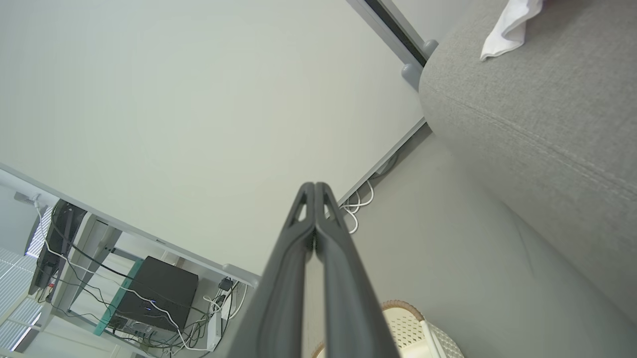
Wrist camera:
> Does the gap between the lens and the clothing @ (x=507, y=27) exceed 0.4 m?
No.
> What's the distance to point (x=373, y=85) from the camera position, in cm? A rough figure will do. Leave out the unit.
69
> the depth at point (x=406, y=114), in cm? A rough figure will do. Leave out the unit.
74
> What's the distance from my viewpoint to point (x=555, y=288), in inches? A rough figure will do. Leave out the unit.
15
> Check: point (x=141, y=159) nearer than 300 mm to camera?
No.
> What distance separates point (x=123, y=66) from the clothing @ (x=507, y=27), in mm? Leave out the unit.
773
